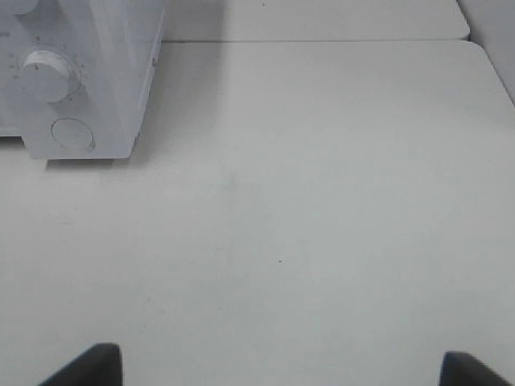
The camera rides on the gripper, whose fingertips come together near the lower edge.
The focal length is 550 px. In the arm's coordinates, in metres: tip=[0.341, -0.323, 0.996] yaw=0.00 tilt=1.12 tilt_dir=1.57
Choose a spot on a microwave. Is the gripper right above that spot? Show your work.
Microwave: pixel (67, 66)
Where the gripper would land: below the image
Offset right in the image ≈ -0.164 m
Offset up in the image ≈ 0.336 m
Image right, in the arm's axes = (cos(yaw), sin(yaw)) = (cos(0.00), sin(0.00)) = (1.000, 0.000)
Image up, in the arm's axes = (-sin(yaw), cos(yaw)) = (0.000, 1.000)
Move = offset right × image right + offset up × image up = -0.164 × (1.000, 0.000) + 0.336 × (0.000, 1.000) = (-0.164, 0.336) m
Goal = tip + move = (0.341, -0.323) + (-0.164, 0.336) = (0.177, 0.013) m
Length of the move = √((-0.164)² + 0.336²) = 0.374 m
Lined up (within 0.02 m)? 0.374 ≥ 0.02, so no
